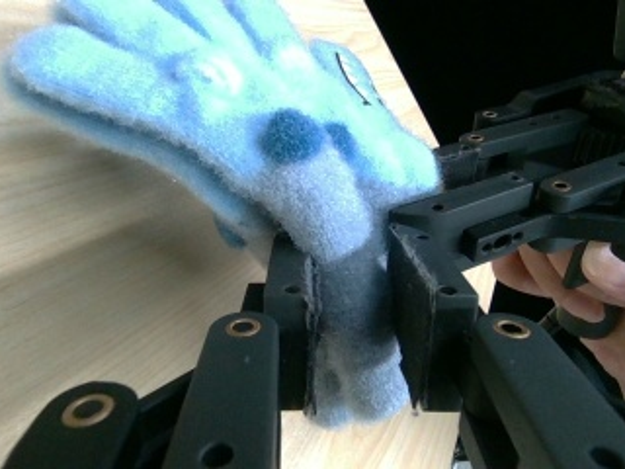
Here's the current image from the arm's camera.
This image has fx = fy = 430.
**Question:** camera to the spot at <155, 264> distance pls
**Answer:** 14.0 cm

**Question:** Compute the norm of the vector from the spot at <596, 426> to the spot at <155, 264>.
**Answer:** 12.5 cm

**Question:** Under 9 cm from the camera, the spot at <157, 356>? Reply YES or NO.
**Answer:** NO

